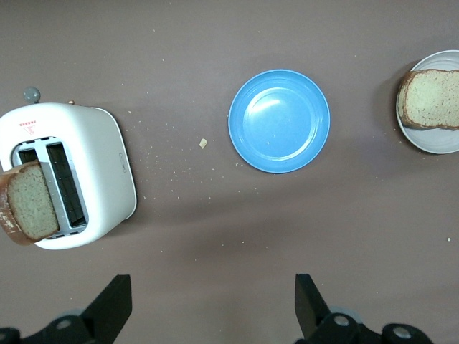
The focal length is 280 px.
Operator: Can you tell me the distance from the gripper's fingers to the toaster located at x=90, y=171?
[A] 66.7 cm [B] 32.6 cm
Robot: [B] 32.6 cm
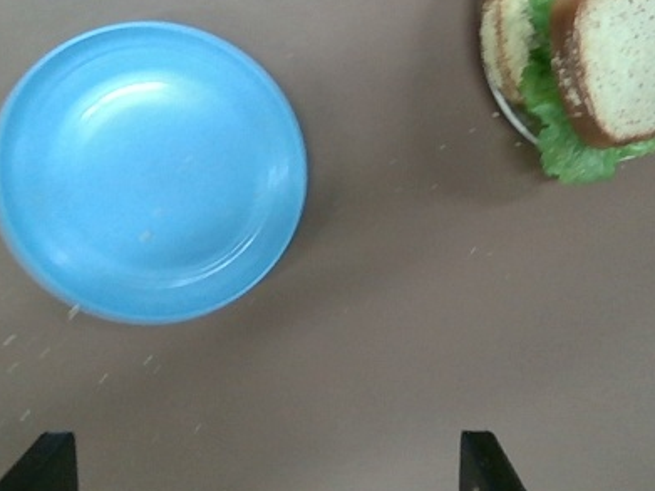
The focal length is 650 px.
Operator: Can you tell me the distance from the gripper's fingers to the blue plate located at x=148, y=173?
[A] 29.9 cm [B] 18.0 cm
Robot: [A] 29.9 cm
